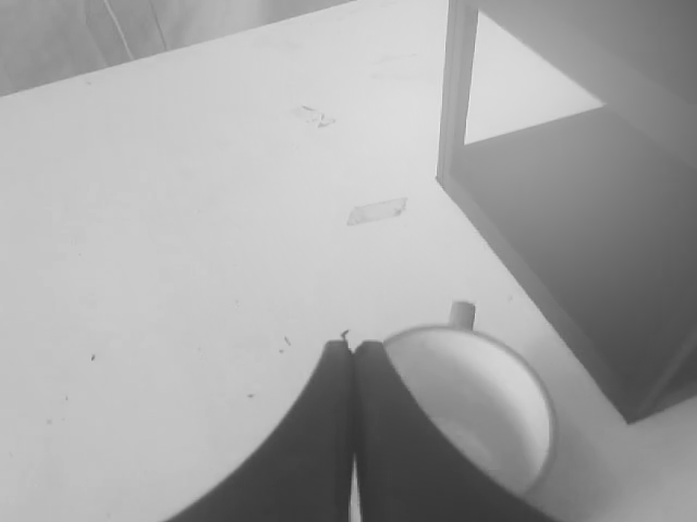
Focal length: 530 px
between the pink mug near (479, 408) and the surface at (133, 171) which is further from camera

The surface at (133, 171), I'd say.

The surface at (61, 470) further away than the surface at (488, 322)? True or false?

false

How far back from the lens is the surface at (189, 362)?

It's roughly 33.6 cm from the lens.

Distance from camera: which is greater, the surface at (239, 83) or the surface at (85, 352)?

The farther one is the surface at (239, 83).

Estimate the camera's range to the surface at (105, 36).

71.7 cm, roughly.

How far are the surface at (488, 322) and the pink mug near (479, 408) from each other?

My estimate is 9.2 cm.

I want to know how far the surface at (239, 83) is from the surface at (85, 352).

Around 36.2 cm, point to point.

